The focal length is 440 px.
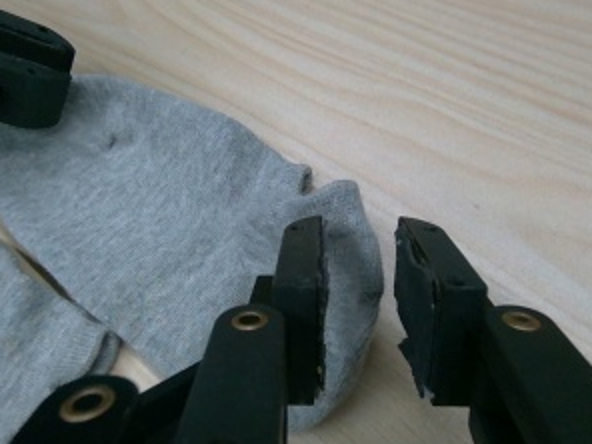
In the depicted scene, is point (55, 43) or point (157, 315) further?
point (55, 43)

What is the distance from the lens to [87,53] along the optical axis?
20.7 cm

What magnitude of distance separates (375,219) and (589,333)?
7.0 centimetres

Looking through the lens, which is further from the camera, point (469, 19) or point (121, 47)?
point (121, 47)

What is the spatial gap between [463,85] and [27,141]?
0.558ft

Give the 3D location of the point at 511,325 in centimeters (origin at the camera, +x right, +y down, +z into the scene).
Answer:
(3.3, 1.6, 6.5)

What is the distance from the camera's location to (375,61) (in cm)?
17.6

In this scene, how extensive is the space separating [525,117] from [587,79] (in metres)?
0.030

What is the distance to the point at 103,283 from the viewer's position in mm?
136

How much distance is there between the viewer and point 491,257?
5.12 inches

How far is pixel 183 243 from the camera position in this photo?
143 mm

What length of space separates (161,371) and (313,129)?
9.8 centimetres

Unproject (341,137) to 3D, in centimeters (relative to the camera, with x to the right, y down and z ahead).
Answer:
(1.7, -3.1, 16.1)

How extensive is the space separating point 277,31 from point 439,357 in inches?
6.52

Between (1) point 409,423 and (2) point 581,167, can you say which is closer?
(1) point 409,423

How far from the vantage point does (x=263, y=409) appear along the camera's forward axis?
52mm

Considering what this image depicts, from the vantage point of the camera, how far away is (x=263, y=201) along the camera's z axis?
0.144 metres

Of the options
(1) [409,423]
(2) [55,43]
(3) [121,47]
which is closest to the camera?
(1) [409,423]

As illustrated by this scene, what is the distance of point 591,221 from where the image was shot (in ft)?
0.425

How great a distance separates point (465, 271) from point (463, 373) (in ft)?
0.056

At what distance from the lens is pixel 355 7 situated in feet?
0.632

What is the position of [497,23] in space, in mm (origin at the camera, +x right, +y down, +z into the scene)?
(83, -82, 174)

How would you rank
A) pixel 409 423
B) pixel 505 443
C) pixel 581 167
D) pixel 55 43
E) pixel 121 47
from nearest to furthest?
pixel 505 443 < pixel 409 423 < pixel 581 167 < pixel 55 43 < pixel 121 47
